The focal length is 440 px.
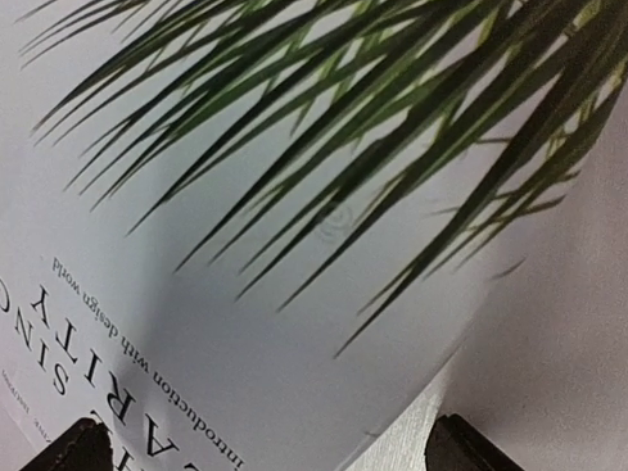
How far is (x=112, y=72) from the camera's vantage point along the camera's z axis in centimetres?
7.9

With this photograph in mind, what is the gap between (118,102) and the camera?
0.260ft

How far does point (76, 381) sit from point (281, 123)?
0.301ft

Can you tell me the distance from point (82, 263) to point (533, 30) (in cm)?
9.9

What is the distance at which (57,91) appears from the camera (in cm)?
9.0

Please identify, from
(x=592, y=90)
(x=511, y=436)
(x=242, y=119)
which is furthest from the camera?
(x=511, y=436)

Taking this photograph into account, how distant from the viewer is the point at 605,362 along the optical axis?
80 millimetres

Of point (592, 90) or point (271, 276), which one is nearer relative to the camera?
point (592, 90)

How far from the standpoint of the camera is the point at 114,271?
3.44 inches

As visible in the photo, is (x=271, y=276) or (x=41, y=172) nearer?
(x=271, y=276)

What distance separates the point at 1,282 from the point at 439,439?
5.34 inches

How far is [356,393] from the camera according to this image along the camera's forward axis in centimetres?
6.5

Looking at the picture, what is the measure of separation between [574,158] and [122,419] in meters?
0.107

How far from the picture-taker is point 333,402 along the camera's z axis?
0.221 feet

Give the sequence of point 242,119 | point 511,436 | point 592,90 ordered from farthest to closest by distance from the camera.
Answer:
point 511,436 > point 242,119 > point 592,90

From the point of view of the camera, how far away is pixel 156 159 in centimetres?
7.7

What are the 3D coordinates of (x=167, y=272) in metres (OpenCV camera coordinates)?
(-0.027, 0.007, 0.080)

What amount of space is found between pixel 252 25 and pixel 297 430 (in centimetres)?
6.7

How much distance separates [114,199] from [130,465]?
0.229 feet

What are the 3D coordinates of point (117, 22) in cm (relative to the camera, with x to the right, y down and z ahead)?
(-3.9, -4.4, 7.7)

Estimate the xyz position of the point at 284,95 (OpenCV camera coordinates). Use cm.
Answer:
(-0.4, -2.1, 6.3)

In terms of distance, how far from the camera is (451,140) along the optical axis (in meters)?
0.053

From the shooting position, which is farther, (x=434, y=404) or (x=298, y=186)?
(x=434, y=404)
